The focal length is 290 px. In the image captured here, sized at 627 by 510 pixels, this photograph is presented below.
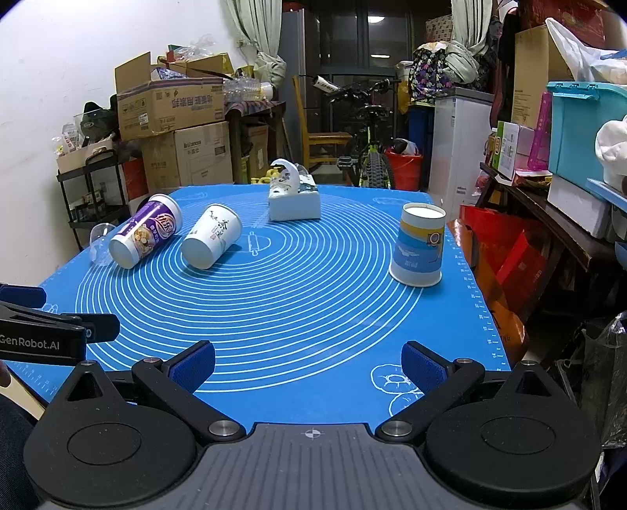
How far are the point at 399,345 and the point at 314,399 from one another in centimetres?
9.5

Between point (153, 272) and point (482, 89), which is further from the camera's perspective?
point (482, 89)

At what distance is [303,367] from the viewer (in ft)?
0.773

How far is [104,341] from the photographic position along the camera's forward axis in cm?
14.7

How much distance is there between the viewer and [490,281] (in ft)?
2.196

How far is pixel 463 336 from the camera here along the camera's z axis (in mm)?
256

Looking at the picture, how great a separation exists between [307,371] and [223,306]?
12.7 cm

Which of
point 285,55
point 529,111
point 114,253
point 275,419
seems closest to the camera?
point 275,419

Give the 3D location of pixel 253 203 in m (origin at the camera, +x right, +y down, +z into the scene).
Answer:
(-0.129, -0.154, 0.599)

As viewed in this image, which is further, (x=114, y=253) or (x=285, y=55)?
(x=285, y=55)

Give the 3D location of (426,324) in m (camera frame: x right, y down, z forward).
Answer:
(0.112, 0.048, 0.275)

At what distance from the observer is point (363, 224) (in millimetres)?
488

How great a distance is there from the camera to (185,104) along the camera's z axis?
98.9 centimetres

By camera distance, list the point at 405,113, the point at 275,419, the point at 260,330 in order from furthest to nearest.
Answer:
the point at 405,113, the point at 260,330, the point at 275,419

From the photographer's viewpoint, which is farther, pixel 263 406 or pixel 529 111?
pixel 529 111

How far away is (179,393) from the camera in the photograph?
68mm

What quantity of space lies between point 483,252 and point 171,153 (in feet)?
4.240

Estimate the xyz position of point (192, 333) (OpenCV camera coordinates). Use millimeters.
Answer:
(-121, 57, 268)

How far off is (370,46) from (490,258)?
2.825 meters

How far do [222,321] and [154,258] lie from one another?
0.208 metres

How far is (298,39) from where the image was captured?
1.871 m

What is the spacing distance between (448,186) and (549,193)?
2.785 feet

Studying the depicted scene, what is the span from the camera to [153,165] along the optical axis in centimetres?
109.1
